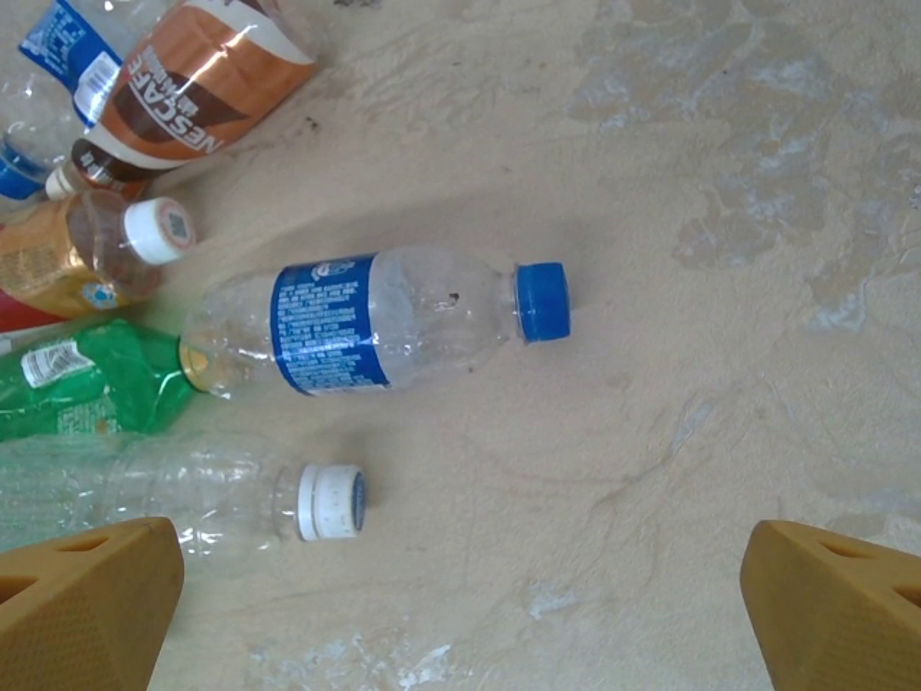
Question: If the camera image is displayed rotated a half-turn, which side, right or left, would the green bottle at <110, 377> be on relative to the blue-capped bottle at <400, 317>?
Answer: right

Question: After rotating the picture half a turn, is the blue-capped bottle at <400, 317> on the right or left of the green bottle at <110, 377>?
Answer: left

